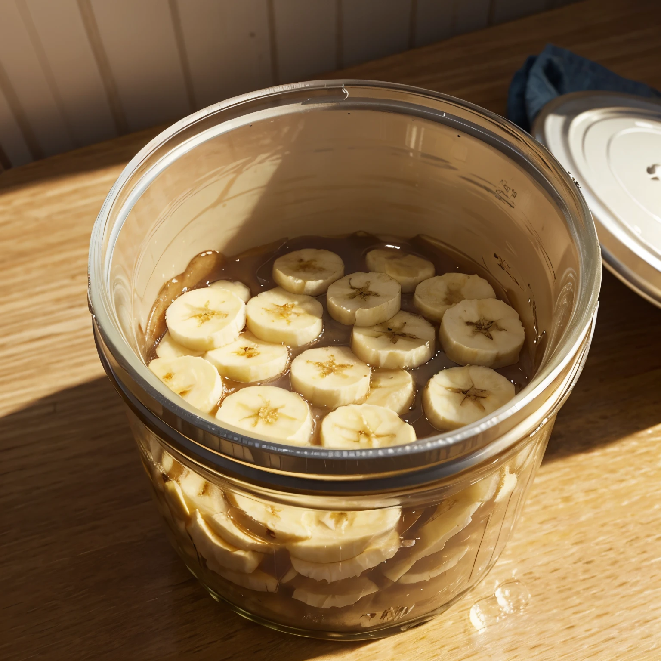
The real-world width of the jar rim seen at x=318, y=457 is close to 0.157 metres.
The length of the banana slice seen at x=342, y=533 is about 0.038 metres.
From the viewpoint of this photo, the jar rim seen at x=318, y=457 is 0.322 metres away.
